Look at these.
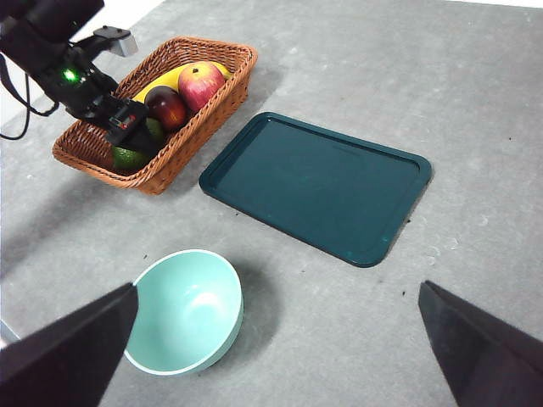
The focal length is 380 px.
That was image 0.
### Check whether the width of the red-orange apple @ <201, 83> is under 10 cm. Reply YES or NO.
YES

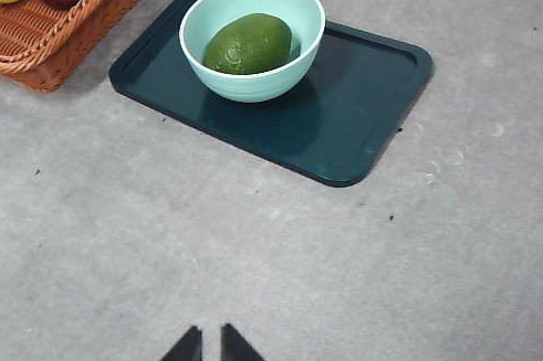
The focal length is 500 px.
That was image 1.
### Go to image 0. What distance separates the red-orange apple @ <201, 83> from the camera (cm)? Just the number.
53.5

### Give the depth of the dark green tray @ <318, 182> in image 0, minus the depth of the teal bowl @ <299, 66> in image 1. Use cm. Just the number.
8.2

